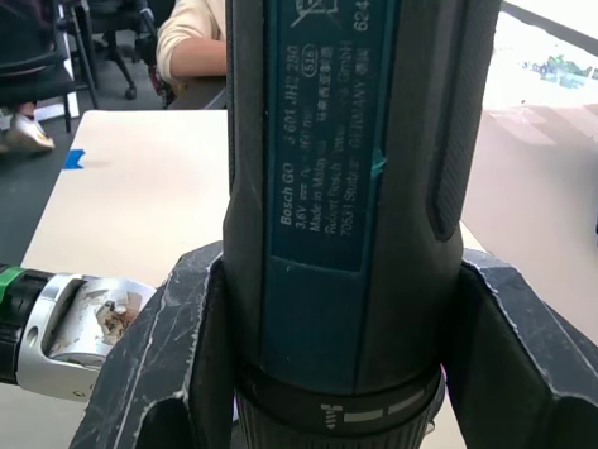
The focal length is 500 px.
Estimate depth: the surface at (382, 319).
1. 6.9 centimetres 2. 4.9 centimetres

1. 6.9 centimetres

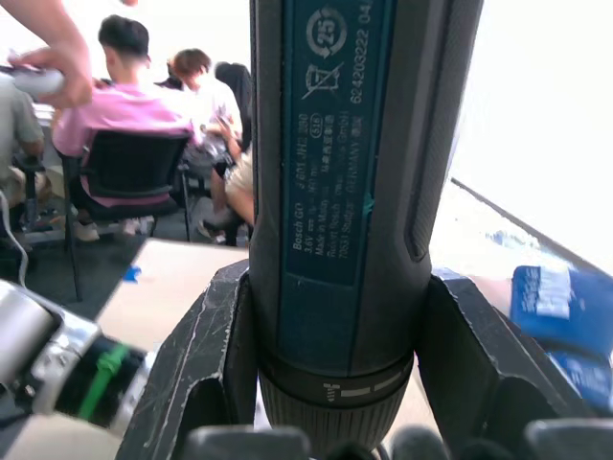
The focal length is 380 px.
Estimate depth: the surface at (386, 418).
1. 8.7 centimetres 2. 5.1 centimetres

1. 8.7 centimetres

